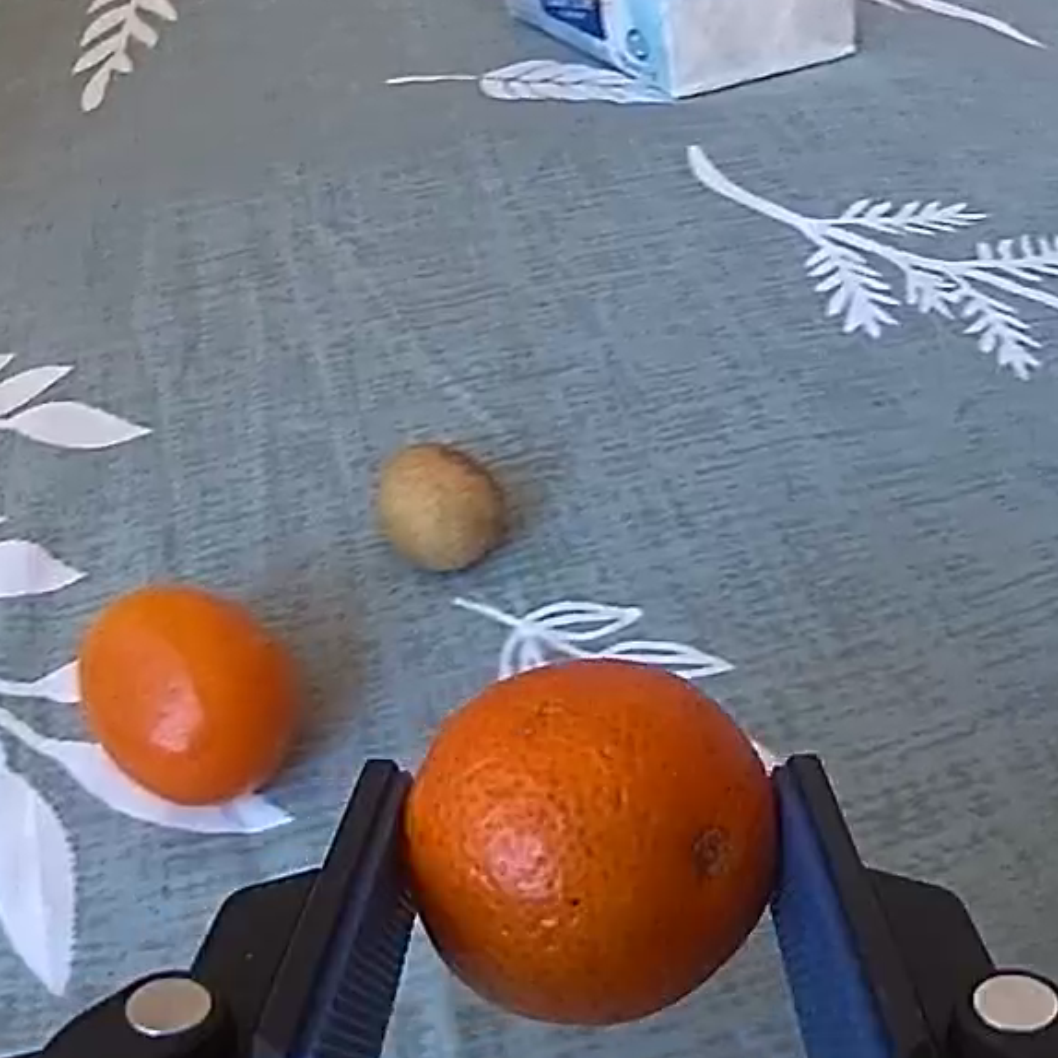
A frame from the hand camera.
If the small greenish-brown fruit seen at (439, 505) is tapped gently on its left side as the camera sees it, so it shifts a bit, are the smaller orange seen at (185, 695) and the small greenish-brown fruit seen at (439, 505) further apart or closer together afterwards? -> further apart
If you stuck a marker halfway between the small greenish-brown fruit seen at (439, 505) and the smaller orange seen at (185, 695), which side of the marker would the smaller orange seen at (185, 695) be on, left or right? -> left
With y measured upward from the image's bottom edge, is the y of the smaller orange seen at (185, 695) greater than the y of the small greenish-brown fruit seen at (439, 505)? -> no
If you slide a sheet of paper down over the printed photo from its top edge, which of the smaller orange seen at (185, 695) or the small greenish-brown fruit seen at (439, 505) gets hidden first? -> the small greenish-brown fruit
